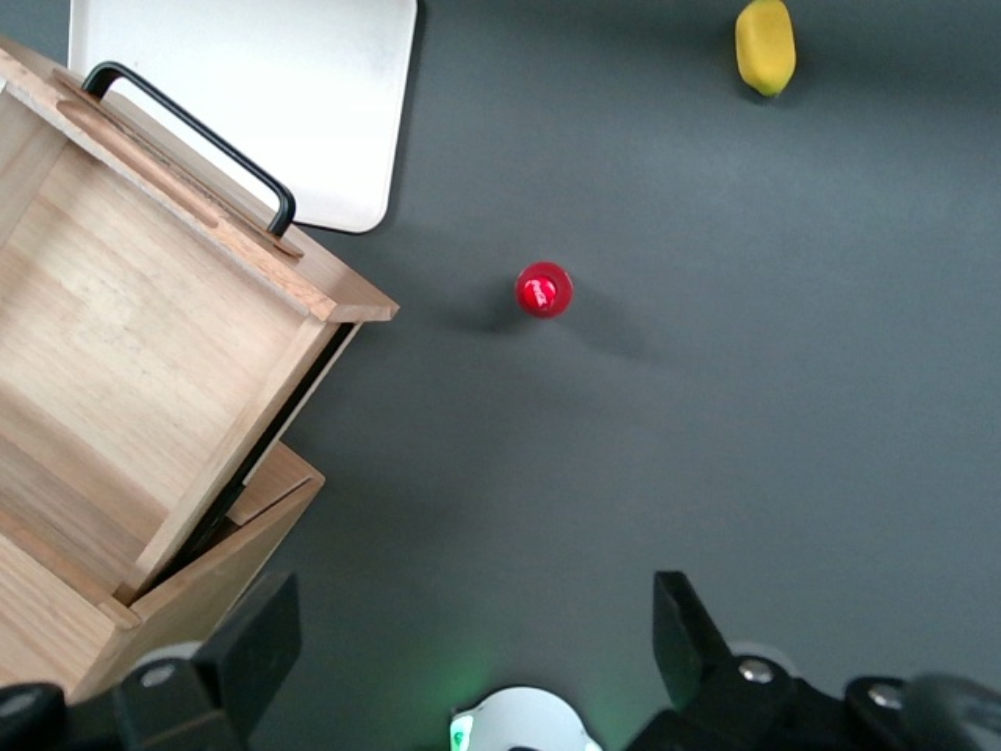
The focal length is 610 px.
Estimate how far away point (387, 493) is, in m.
0.719
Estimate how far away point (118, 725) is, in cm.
8.9
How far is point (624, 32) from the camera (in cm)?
61.5
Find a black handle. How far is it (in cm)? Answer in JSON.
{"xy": [110, 71], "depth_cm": 40.4}
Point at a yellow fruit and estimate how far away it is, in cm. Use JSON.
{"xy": [767, 47], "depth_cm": 56.4}
